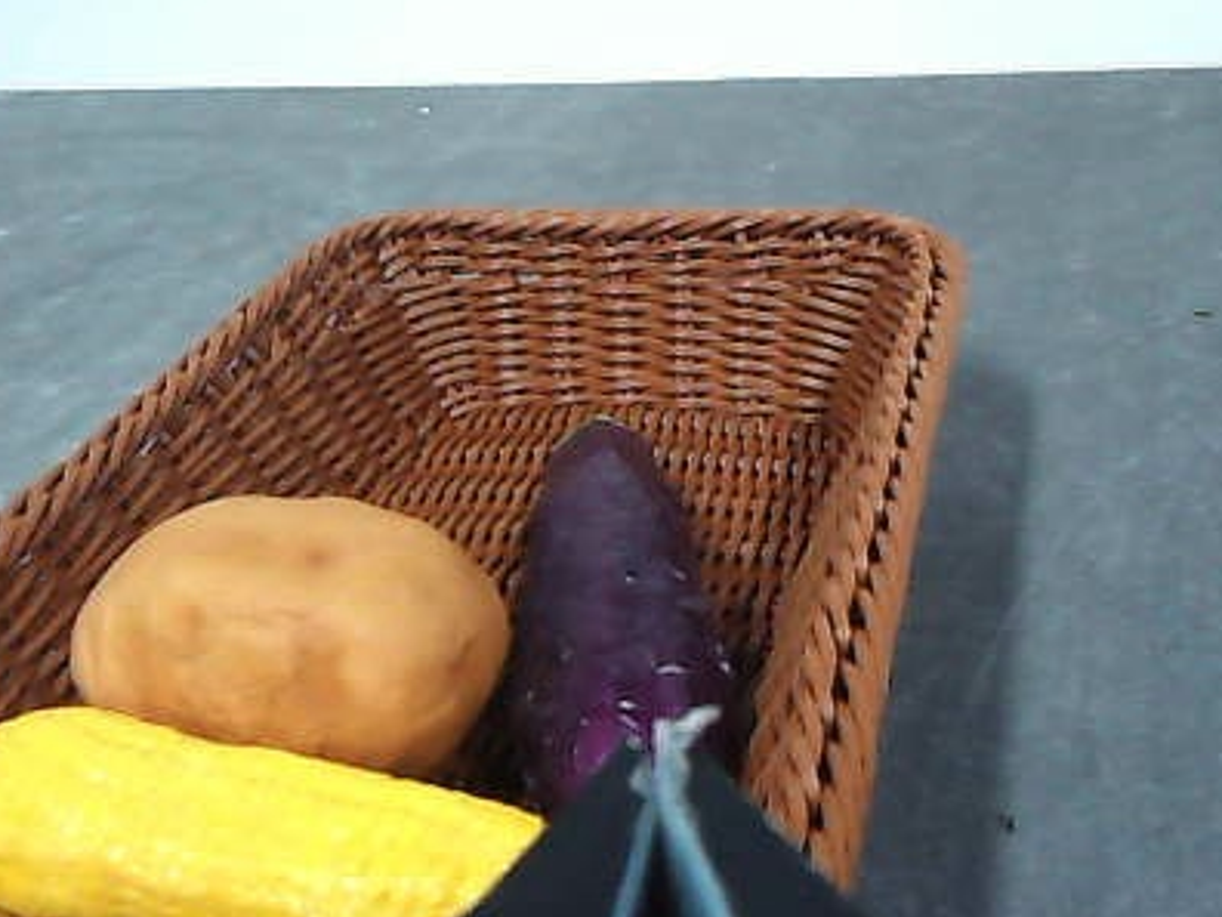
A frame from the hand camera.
Operator: After a horizontal mirror of the image, is the potato found to the right or left of the purple eggplant?
Robot: right
Operator: Suppose the purple eggplant is to be moved into the potato's column of the photo. Is the needed shift toward the left?
Robot: yes
